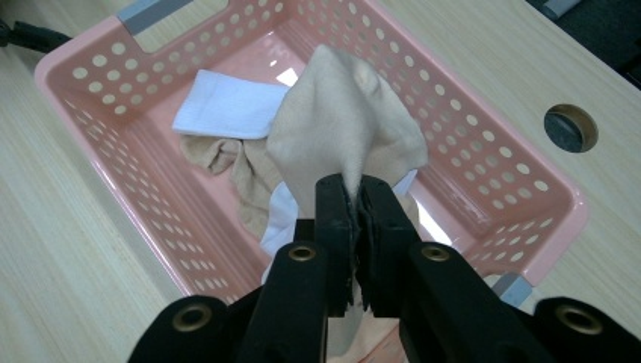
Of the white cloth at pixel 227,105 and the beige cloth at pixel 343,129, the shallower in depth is the beige cloth.
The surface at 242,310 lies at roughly 7 centimeters from the camera.
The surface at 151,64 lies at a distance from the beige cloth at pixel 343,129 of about 21 centimeters.
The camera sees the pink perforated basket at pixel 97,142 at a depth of 21 centimeters.
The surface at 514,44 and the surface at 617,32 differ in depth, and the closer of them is the surface at 514,44.
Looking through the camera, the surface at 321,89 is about 13 centimeters away.
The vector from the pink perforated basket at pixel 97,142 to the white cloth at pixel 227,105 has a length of 10 centimeters.
